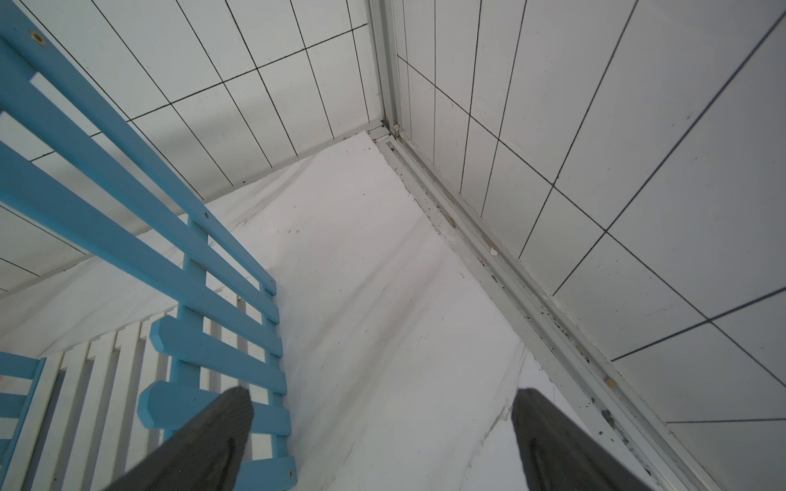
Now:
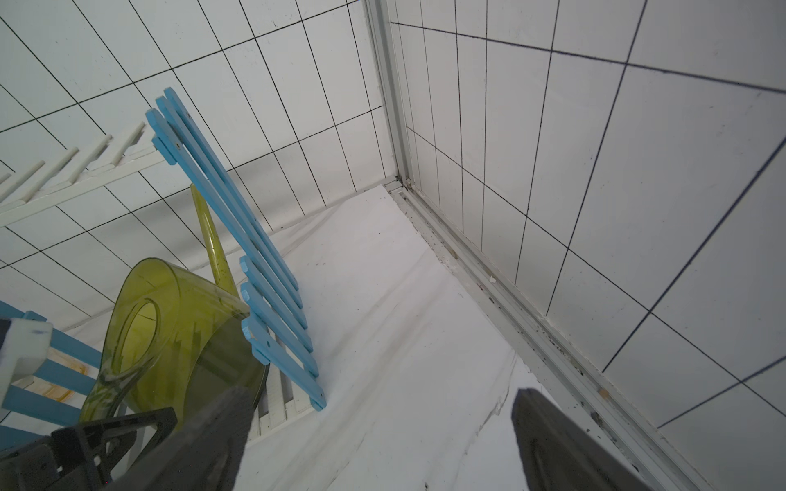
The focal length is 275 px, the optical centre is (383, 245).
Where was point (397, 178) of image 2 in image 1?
[383, 123]
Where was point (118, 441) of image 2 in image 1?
moved
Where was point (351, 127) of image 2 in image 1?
[327, 52]
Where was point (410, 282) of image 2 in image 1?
[402, 257]
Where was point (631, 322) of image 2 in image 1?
[673, 325]
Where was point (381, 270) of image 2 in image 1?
[367, 241]
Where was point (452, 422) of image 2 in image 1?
[453, 427]
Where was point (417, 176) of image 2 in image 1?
[407, 121]
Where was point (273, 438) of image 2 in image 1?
hidden
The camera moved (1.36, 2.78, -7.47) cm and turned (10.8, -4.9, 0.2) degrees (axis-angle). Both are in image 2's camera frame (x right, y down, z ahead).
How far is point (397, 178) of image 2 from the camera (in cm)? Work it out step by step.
Same point in image 1: (383, 123)
Lens distortion: small
Corrected for the turn = (383, 123) rotated by (-10.8, 4.9, -0.2) degrees = (406, 181)
Parallax in x = 406 − 397 = 9 px, too small to triangulate
Estimated depth ≈ 65.6 cm
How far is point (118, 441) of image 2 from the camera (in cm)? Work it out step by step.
Same point in image 1: it moved, so can't triangulate
Estimated depth ≈ 17.4 cm
